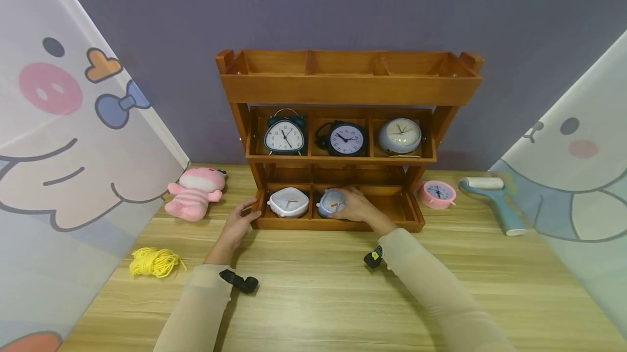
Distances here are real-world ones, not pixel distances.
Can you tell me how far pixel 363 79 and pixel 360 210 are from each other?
283 mm

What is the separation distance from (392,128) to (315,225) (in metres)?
0.305

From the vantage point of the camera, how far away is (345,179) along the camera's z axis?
2.321 feet

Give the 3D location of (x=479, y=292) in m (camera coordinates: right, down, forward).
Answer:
(0.333, 0.263, 0.447)

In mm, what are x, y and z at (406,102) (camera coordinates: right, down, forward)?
(146, -131, 356)

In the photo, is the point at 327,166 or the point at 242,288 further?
the point at 327,166

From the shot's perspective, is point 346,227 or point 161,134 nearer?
point 346,227

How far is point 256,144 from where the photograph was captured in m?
0.511

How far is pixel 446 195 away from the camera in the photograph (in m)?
0.614

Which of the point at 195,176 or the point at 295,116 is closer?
the point at 295,116

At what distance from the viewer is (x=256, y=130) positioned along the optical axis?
50.9cm

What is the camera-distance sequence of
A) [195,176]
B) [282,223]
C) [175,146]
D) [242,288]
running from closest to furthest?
[242,288]
[282,223]
[195,176]
[175,146]

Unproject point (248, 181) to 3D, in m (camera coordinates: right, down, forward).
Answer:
(-0.208, 0.019, 0.682)

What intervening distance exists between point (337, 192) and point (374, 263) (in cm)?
21.3

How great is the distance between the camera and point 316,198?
25.19 inches

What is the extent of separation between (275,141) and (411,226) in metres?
0.392

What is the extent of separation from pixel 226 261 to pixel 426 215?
507 mm

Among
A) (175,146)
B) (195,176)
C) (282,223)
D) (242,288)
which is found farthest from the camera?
(175,146)

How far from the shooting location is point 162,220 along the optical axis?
23.07 inches

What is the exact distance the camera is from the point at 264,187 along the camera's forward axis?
1.980 feet

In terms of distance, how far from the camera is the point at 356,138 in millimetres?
484

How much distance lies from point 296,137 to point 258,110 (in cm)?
12.0

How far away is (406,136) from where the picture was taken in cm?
46.6
